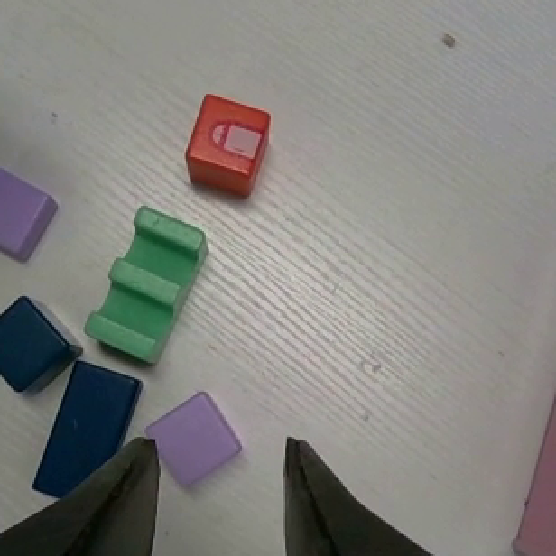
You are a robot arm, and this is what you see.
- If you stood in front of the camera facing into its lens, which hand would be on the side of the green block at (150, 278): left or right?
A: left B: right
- B: right
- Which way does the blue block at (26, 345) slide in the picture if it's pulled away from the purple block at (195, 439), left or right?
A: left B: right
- A: left
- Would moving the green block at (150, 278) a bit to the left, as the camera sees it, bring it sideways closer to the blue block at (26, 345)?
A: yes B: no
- A: yes
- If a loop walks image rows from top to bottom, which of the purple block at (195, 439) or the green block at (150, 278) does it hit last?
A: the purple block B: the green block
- A: the purple block
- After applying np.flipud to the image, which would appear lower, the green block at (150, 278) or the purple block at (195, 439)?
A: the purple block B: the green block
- B: the green block
